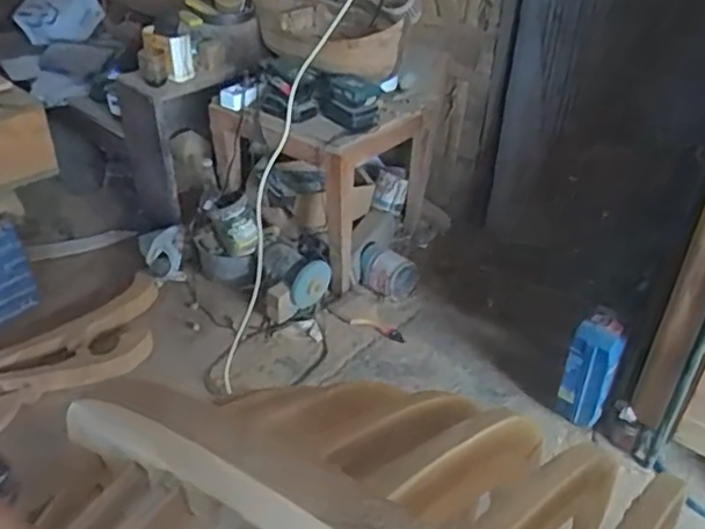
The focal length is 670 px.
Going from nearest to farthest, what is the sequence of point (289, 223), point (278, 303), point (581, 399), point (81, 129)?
point (581, 399) < point (278, 303) < point (289, 223) < point (81, 129)

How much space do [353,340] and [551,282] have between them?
21.37 inches

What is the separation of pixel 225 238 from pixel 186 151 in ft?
1.103

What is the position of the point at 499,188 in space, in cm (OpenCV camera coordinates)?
(39.2, -20.3, 179.2)

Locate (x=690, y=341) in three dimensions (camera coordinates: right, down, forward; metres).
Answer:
(0.603, 0.138, 1.192)

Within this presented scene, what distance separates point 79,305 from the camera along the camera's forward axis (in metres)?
1.670

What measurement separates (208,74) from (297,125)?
31.3 centimetres

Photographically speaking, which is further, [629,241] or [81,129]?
[81,129]

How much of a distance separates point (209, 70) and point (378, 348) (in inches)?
32.08

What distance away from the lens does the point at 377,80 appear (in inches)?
61.37

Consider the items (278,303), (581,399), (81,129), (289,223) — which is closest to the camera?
(581,399)

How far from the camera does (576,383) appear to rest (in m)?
1.342

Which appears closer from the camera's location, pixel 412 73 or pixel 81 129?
pixel 412 73

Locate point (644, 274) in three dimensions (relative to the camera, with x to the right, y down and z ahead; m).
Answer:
(0.677, 0.023, 1.553)

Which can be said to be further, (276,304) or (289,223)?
(289,223)

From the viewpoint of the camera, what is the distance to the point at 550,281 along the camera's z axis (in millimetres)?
1729

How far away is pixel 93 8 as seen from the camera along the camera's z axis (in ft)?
7.402

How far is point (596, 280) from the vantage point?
1.653 meters

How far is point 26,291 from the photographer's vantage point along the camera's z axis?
1574 millimetres

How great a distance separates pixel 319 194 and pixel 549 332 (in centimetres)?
67.0

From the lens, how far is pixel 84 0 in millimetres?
2269

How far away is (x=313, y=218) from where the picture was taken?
1758mm

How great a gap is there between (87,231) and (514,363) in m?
1.276
